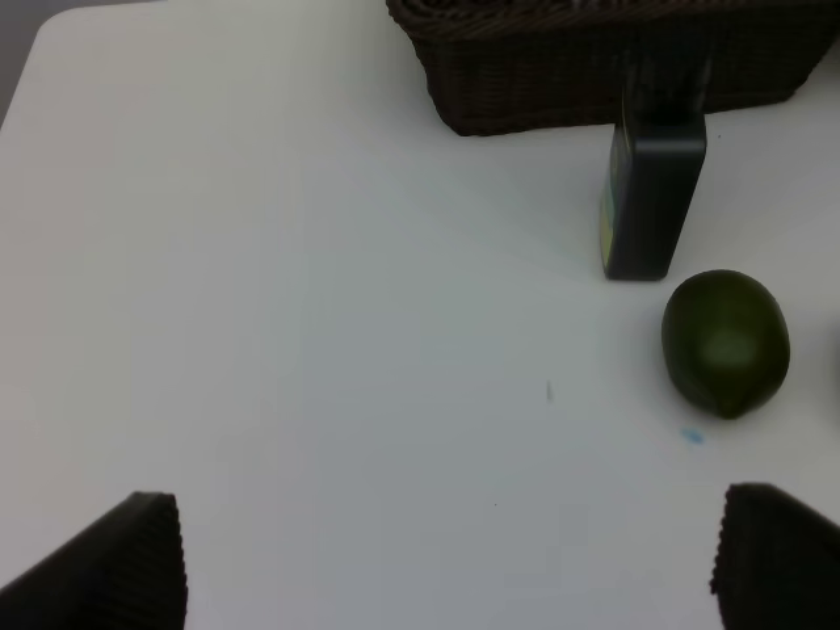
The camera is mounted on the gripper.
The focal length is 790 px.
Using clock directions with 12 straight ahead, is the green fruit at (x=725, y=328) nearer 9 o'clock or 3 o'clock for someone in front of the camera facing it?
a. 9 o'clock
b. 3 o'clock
a.
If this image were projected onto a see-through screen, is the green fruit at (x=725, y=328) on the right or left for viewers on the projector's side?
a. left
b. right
b.
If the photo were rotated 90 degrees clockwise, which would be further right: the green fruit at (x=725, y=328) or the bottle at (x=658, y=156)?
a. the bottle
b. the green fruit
a.
